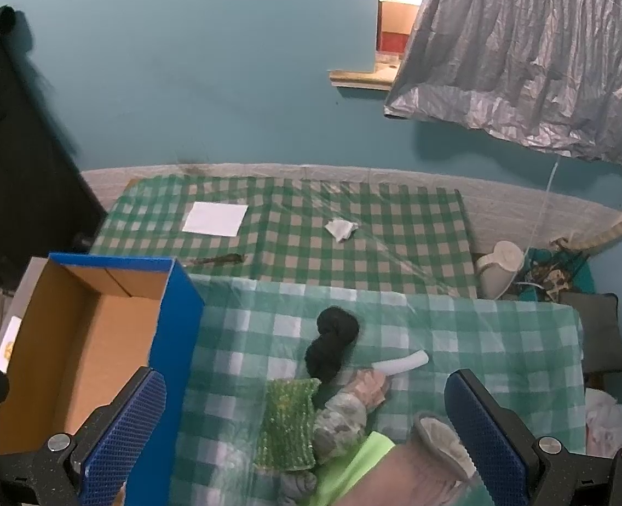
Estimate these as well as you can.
- Who's closer to the camera, the white tube located at (400, 362) or the lime cloth located at (356, 462)?
- Looks like the lime cloth.
- So how far away from us is the black knit roll located at (329, 342) in this picture?
- About 37.5 centimetres from the camera.
- Is the white kettle located at (499, 260) less than 200 centimetres out from the lens? Return a boolean.
- True
- From the camera's viewpoint, is the crumpled tissue located at (340, 229) closer in than the surface at (334, 469)? Return a boolean.
- False
